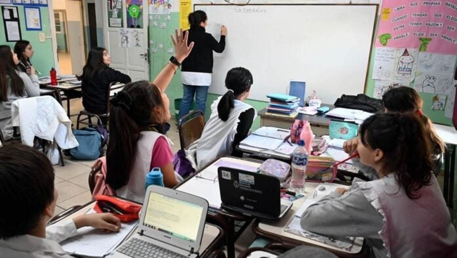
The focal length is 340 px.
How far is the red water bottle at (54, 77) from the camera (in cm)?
451.2
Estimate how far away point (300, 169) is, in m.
1.73
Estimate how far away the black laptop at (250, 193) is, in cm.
141.6
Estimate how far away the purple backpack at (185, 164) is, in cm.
244.5
